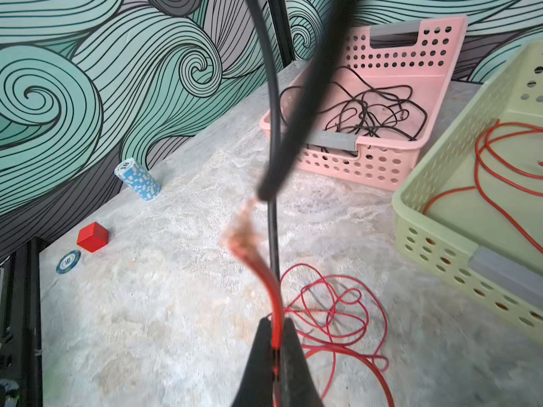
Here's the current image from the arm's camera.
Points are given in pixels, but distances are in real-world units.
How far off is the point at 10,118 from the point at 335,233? 55.2 cm
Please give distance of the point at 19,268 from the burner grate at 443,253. Not visible
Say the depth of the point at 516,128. 28.8 cm
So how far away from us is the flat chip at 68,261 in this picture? 39.8 cm
